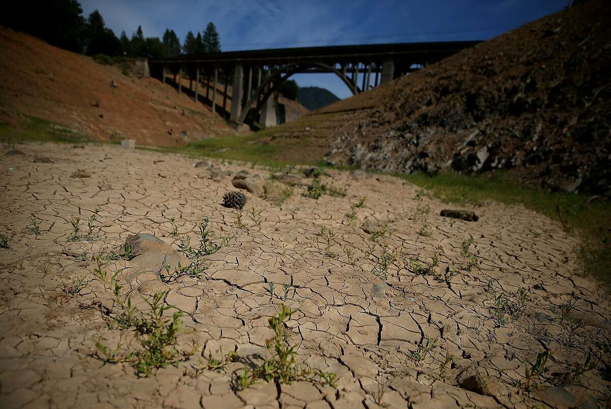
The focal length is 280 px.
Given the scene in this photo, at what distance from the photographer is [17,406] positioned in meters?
1.13

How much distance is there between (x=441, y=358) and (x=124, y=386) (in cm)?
183

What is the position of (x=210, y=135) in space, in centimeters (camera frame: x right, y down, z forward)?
(-862, -622, 2520)

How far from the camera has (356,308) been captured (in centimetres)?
225

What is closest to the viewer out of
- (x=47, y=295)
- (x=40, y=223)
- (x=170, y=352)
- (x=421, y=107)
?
(x=170, y=352)

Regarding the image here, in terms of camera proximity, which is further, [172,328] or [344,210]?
[344,210]

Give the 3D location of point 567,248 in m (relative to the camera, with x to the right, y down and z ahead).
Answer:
(3.90, 0.66, 4.13)

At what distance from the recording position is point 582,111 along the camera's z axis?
8812 mm

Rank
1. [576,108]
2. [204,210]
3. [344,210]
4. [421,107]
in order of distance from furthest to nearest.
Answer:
[421,107]
[576,108]
[344,210]
[204,210]

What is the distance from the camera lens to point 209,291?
222 centimetres

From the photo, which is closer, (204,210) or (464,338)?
(464,338)

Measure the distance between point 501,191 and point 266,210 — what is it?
689cm

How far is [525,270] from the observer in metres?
3.27

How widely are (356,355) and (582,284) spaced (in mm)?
3065

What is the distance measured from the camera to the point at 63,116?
1401 cm

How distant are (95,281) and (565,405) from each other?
310 centimetres

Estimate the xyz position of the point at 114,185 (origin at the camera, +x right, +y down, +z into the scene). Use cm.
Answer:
(-288, -28, 418)

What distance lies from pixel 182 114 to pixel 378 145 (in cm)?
2220

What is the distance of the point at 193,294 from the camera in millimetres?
2160

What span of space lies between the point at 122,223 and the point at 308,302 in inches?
93.9

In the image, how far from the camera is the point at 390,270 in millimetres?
2943

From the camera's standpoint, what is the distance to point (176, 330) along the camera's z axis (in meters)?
1.54

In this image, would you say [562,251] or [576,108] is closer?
[562,251]
